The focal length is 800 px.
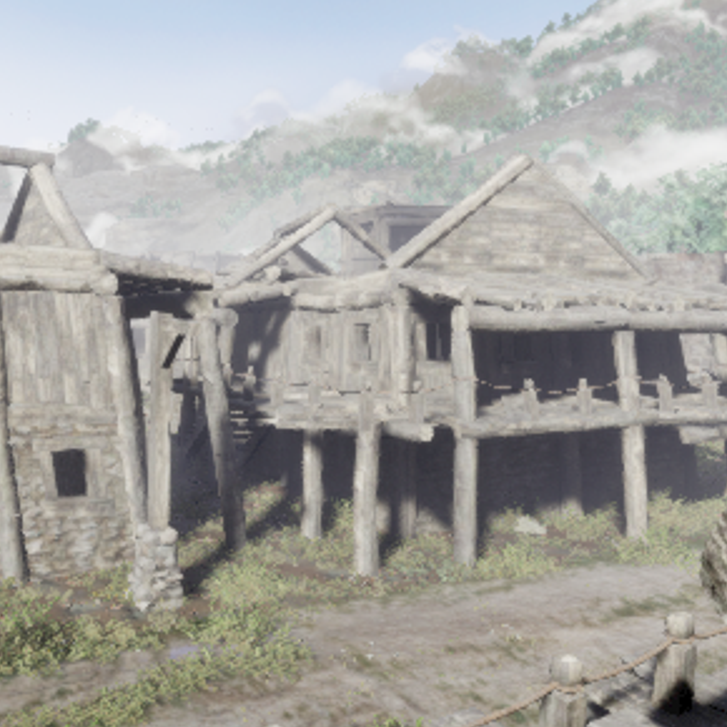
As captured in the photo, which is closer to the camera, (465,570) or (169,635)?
(169,635)

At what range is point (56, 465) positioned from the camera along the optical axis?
17.7 m

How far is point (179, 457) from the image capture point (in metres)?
23.6

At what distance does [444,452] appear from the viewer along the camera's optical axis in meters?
19.5

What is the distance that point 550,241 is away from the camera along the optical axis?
72.0 ft

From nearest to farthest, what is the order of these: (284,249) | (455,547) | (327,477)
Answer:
(455,547) → (327,477) → (284,249)

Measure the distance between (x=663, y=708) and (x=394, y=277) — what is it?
42.1 feet

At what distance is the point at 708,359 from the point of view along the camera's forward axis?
36.5 m

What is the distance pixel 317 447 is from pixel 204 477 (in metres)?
6.50

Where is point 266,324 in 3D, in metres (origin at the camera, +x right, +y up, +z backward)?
(-3.02, 1.20, -24.14)

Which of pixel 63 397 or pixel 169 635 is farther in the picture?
pixel 63 397

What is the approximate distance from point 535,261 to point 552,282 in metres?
1.12

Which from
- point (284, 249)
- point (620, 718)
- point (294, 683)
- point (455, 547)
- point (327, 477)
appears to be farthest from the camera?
point (284, 249)

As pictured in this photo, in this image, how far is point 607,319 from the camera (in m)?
19.3

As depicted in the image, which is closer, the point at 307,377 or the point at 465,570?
the point at 465,570

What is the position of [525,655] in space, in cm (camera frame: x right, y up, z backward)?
(211, -408, -1248)

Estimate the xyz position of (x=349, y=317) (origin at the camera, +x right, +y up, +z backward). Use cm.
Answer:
(-48, 120, -2048)

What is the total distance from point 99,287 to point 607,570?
10.9m

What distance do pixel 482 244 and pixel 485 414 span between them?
15.4 ft

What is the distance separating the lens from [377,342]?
19.3 m

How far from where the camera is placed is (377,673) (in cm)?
1134

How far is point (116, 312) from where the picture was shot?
1454 centimetres

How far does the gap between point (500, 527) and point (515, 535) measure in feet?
1.47
